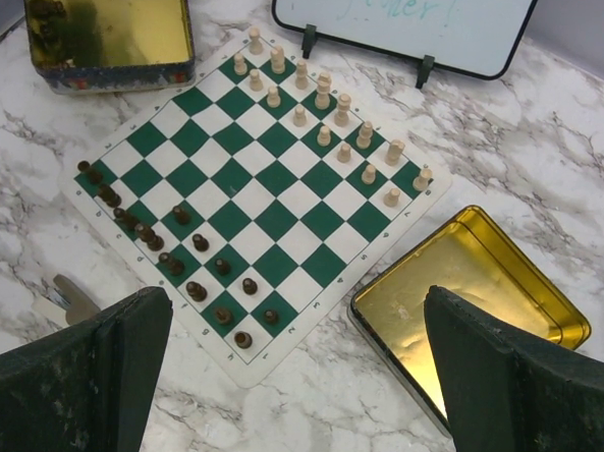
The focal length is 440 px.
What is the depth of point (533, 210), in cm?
51.3
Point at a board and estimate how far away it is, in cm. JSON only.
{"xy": [211, 155], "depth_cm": 52.3}
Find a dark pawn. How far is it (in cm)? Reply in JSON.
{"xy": [202, 244], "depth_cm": 47.9}
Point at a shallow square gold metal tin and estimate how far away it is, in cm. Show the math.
Position in the image: (112, 44)
Opposite edges: (30, 43), (193, 43)
Size in pixels = 193 - 30 = 163 px
Physical size ≈ 17.8 cm
Distance = focal length · physical size / size in pixels = 440 · 17.8 / 163 = 48.0 cm
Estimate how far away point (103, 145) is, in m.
0.525
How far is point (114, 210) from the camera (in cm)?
46.0
